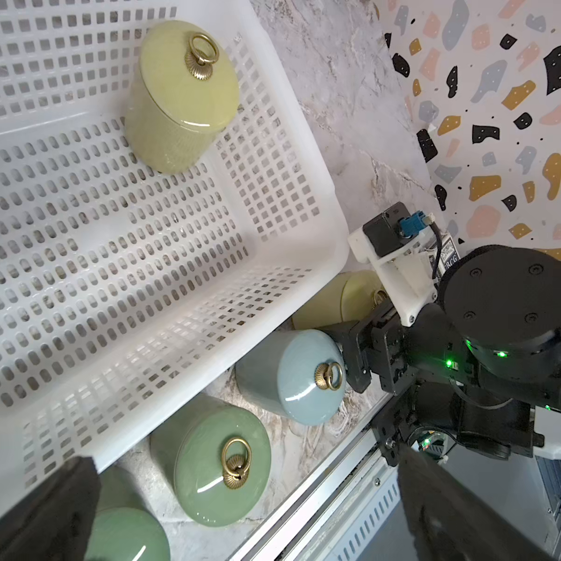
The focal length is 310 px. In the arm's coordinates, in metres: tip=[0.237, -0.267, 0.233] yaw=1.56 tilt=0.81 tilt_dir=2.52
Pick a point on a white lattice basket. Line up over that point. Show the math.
White lattice basket: pixel (37, 289)
Spot straight below the gripper: (151, 406)
Error right in the picture ≈ -0.072 m
Error up in the picture ≈ 0.078 m
Picture right, in the arm's axes = (cos(yaw), sin(yaw)) = (cos(1.56), sin(1.56)) = (0.011, 1.000)
Picture up, in the arm's axes = (-sin(yaw), cos(yaw)) = (-1.000, 0.011)
Move = error right × picture right + error up × picture up = -0.072 × (0.011, 1.000) + 0.078 × (-1.000, 0.011) = (-0.079, -0.071) m
Target = tip + move = (0.237, -0.267) + (-0.079, -0.071) = (0.158, -0.338) m
Length of the move = √((-0.079)² + (-0.071)²) = 0.106 m
Already lined up (within 0.02 m)? 0.106 ≥ 0.02, so no
